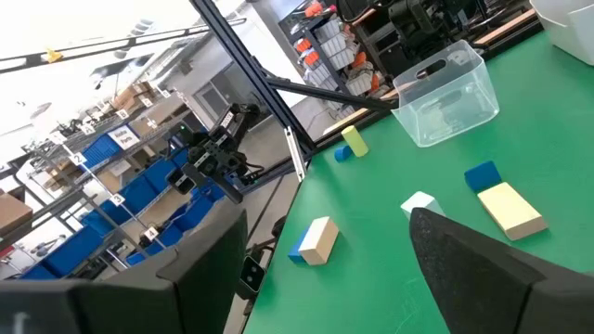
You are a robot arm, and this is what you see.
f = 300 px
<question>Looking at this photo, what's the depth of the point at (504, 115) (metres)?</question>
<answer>0.412m</answer>
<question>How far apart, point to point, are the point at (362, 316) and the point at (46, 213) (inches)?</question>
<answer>120.6in</answer>
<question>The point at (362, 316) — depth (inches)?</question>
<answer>11.2in</answer>
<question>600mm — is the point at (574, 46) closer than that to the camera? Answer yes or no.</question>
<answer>yes</answer>
